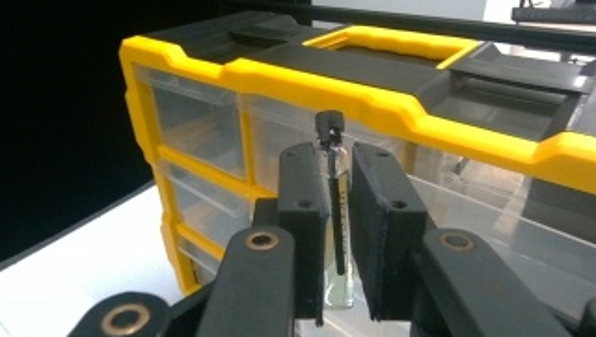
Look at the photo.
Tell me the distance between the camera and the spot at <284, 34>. Around 33.8 centimetres.
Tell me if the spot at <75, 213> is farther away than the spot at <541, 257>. Yes.
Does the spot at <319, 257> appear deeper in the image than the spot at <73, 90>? No.
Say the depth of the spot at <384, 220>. Around 7.7 centimetres.
